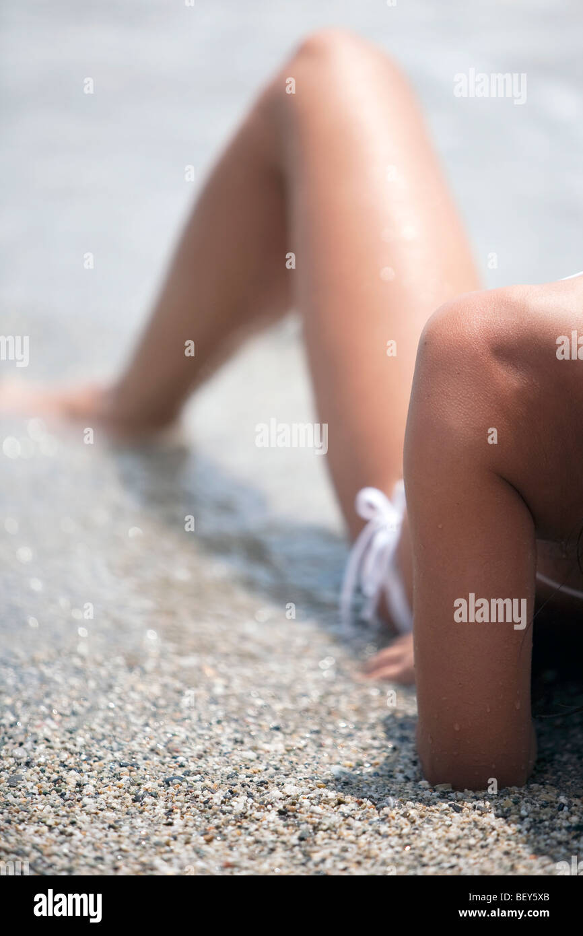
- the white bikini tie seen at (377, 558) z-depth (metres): 1.36
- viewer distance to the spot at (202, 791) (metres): 1.09
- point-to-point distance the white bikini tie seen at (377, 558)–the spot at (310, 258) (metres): 0.31
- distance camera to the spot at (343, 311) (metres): 1.39
